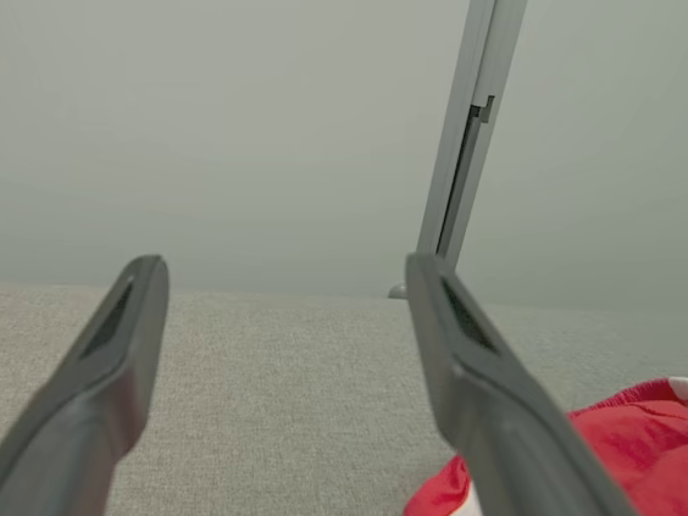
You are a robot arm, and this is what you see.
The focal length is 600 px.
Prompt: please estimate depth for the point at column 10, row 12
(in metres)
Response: 0.586m.

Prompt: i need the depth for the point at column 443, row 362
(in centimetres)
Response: 8.6cm.

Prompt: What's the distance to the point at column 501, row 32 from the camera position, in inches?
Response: 27.7in.

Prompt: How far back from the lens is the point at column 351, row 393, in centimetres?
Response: 38.3cm.

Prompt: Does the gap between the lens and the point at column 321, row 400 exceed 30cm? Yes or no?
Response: Yes.

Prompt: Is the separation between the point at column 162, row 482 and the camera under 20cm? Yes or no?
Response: No.

